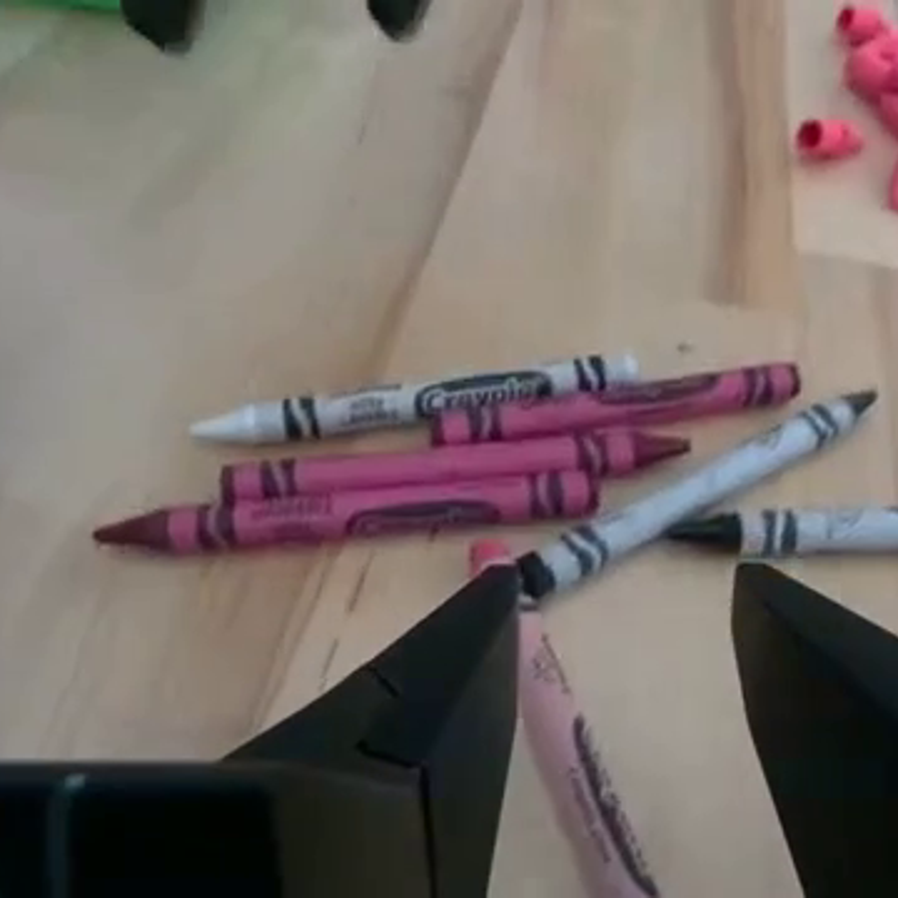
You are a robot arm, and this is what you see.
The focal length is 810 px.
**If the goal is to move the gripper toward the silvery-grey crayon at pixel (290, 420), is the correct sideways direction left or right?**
left

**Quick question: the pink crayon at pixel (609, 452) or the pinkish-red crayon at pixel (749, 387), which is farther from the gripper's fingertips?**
the pinkish-red crayon

